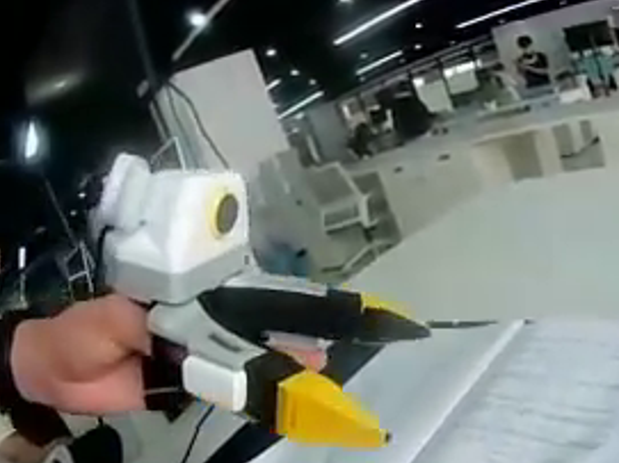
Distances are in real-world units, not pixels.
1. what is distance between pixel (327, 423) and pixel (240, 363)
4.8 cm
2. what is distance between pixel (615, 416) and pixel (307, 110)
525.8 cm
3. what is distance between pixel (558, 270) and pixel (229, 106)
463.7 cm
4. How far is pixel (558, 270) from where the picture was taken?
55.3 cm
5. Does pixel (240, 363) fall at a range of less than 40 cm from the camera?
yep
